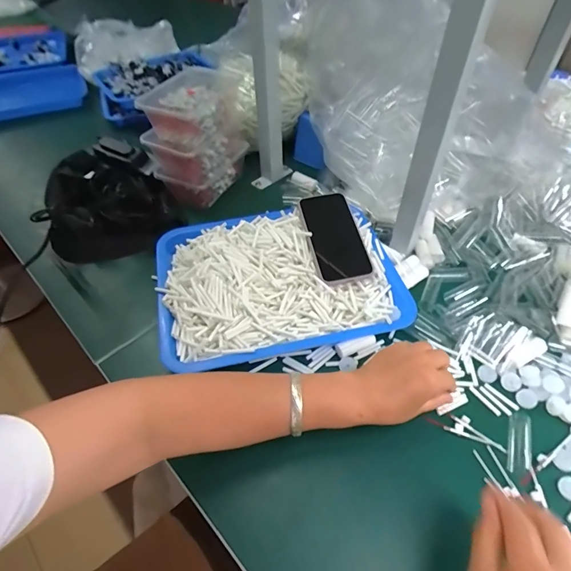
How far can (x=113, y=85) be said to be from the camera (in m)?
0.778

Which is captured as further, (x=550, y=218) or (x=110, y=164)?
(x=110, y=164)

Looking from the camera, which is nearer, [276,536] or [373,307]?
[276,536]

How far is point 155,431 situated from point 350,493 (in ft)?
0.691

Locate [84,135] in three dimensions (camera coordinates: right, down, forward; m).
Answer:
(-0.453, -0.338, 0.842)

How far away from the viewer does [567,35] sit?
55.6 cm

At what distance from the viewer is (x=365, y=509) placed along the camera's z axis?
0.377 metres

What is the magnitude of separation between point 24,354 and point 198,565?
1316 mm

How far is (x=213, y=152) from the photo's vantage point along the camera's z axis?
0.621 metres

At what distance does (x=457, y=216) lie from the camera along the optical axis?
0.600 meters

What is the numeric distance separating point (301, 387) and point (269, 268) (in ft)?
0.698

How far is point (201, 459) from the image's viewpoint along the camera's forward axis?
1.206ft

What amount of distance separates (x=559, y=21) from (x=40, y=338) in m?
1.654

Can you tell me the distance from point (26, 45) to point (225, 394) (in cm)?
112.7

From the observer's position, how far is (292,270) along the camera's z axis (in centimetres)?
52.8

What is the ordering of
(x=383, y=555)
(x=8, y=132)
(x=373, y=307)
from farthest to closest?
(x=8, y=132) > (x=373, y=307) > (x=383, y=555)

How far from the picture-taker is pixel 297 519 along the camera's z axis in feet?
1.231

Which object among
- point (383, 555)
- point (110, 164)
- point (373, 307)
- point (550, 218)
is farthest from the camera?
point (110, 164)

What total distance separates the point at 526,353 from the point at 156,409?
430 millimetres

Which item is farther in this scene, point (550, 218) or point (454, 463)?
point (550, 218)

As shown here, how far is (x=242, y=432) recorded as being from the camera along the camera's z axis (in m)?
0.346

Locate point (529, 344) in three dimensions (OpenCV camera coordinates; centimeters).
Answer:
(30.4, 7.4, 46.6)

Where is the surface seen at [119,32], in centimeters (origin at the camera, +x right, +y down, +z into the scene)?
(-36.5, -55.7, 82.4)
